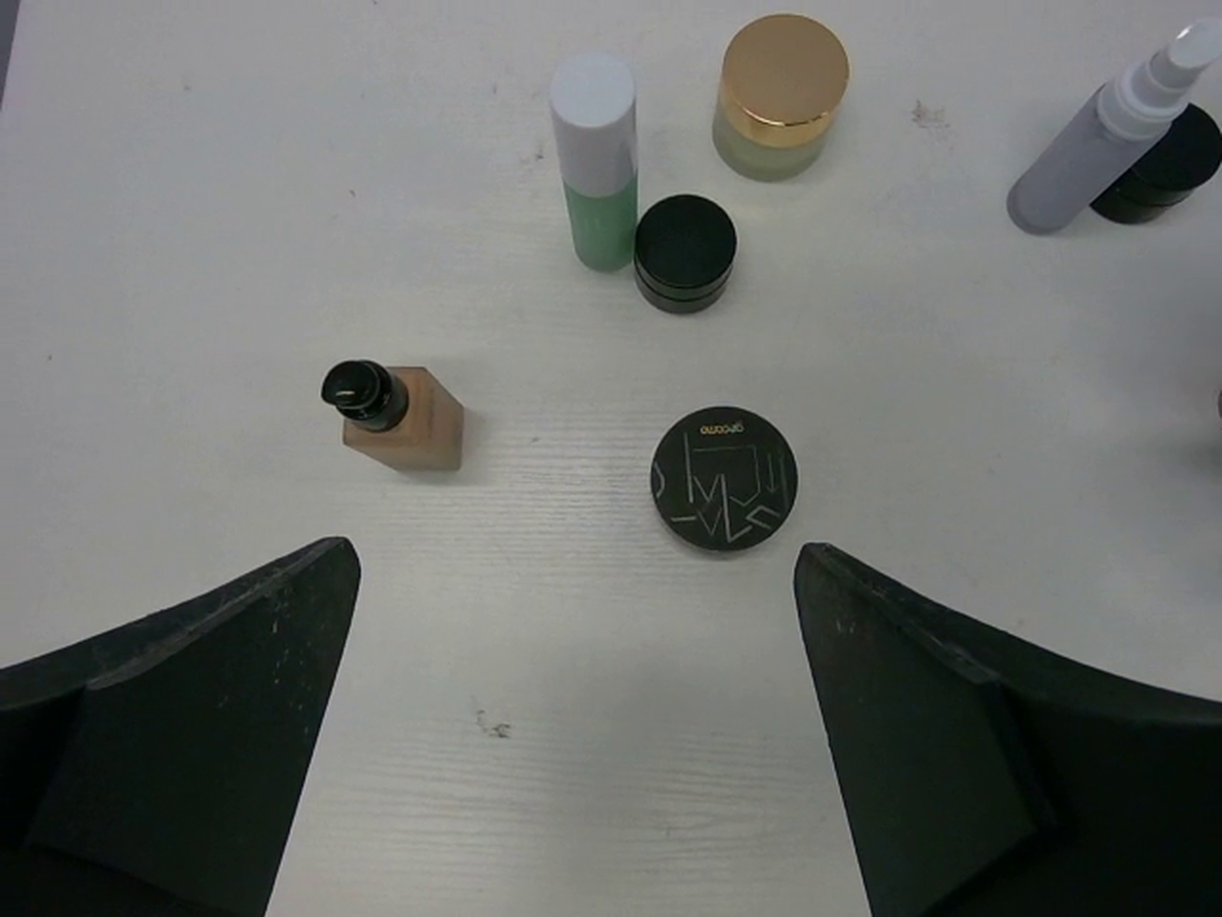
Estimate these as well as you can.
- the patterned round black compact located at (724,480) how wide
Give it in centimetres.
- Something like 6.1 cm.
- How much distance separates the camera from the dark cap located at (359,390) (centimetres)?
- About 25.5 cm.
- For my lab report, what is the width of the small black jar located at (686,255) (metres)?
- Best guess: 0.044 m.
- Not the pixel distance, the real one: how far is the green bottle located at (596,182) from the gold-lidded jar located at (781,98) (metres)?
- The distance is about 0.103 m.
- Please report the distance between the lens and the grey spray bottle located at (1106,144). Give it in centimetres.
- Depth: 28.9 cm.
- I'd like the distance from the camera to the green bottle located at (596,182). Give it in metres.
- It's roughly 0.279 m from the lens.
